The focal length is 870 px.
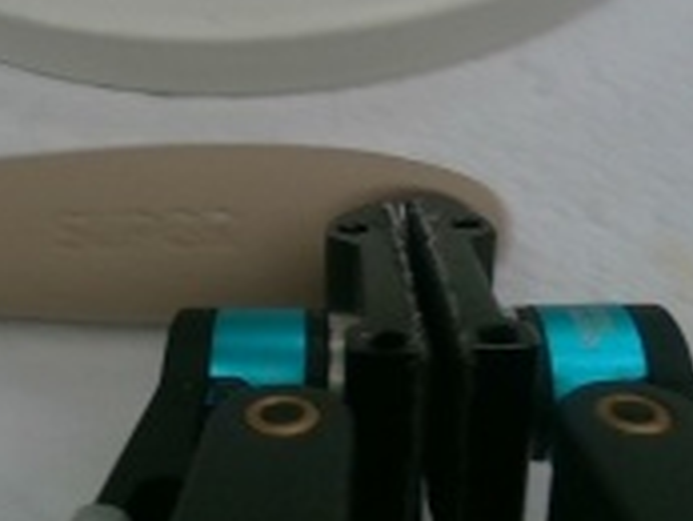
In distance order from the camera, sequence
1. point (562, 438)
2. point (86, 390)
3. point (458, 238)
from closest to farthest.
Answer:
point (562, 438) → point (458, 238) → point (86, 390)

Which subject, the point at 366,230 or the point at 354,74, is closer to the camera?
the point at 366,230

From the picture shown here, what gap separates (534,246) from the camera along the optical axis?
0.406 ft

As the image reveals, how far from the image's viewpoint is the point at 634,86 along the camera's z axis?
13.9cm

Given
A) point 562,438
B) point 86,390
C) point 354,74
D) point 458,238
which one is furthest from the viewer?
point 354,74

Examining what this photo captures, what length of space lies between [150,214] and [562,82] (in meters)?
0.075

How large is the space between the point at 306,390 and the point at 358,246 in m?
0.023

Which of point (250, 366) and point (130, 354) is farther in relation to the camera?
point (130, 354)

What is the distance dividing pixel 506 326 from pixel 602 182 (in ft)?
0.203

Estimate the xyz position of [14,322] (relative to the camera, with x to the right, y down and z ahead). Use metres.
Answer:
(-0.046, 0.009, 0.119)

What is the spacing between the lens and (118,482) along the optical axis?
0.069 metres

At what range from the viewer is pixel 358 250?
0.291 ft

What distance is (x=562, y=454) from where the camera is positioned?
0.069m

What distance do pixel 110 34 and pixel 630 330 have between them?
3.59 inches

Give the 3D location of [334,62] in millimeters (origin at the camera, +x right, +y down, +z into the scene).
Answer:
(-2, -31, 135)

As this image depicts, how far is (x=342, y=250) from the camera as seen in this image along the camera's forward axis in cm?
9.0

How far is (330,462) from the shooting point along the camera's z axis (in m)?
0.062

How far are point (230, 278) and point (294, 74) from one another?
1.99 inches

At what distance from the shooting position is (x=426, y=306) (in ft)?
0.281

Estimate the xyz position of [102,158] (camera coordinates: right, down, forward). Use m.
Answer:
(-0.027, -0.011, 0.096)

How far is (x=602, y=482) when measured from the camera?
0.203 feet

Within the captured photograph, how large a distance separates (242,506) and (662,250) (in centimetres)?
8.5

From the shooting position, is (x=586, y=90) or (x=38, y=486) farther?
(x=586, y=90)
